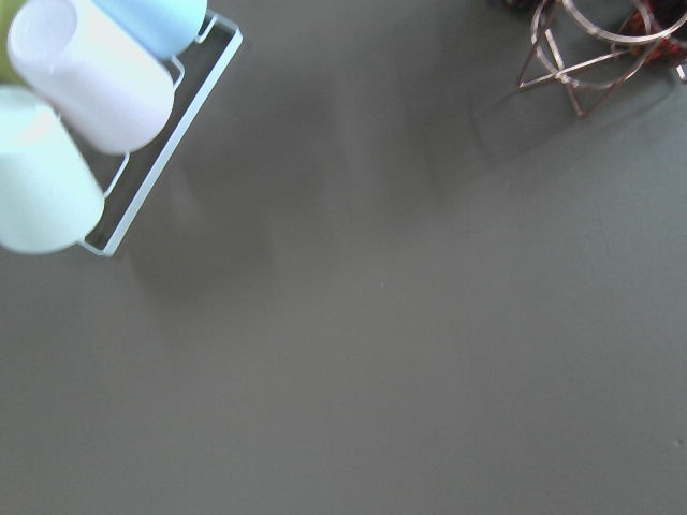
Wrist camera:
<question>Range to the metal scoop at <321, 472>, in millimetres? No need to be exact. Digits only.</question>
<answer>No metal scoop in view</answer>
